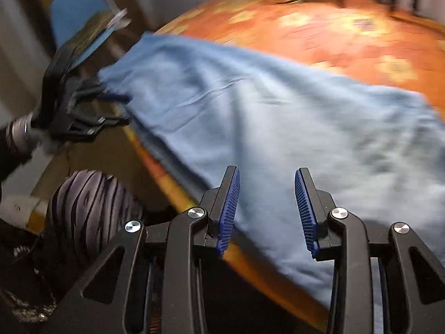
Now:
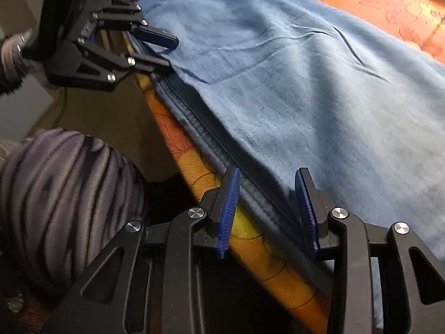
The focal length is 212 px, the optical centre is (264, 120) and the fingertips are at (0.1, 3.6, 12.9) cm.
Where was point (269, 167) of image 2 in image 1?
[207, 177]
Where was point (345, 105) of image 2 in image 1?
[251, 131]
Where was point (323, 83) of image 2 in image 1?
[237, 120]
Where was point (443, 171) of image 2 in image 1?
[331, 163]
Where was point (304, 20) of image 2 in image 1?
[230, 72]
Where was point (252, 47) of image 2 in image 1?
[195, 101]
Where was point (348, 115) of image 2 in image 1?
[253, 138]
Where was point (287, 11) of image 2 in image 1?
[218, 66]
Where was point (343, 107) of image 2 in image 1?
[250, 133]
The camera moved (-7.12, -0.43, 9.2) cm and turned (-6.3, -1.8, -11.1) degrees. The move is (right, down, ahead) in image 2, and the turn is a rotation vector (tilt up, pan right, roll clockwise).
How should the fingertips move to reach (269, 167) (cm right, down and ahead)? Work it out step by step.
Same point in image 1: (207, 177)
Lens distortion: too large to triangulate
Depth by eye: about 12.8 cm
Right of the camera = (x - centre x) * depth / focal length = (269 - 264) * 12.8 / 212 = 0.3 cm
Down from the camera = (y - centre y) * depth / focal length = (167 - 120) * 12.8 / 212 = 2.8 cm
From the fingertips = (right, down, depth) - fingertips = (0.3, 2.8, 12.8) - (0.1, 3.6, 12.9) = (0.2, -0.8, -0.1) cm
Between the fingers? yes
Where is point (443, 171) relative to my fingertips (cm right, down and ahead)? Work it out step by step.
Same point in image 1: (331, 163)
Lens distortion: too large to triangulate
Depth by eye: about 11.3 cm
Right of the camera: about 13.4 cm
Down from the camera: about 3.8 cm
From the fingertips = (right, down, depth) - fingertips = (13.4, 3.8, 11.3) - (0.1, 3.6, 12.9) = (13.3, 0.2, -1.6) cm
Between the fingers? no
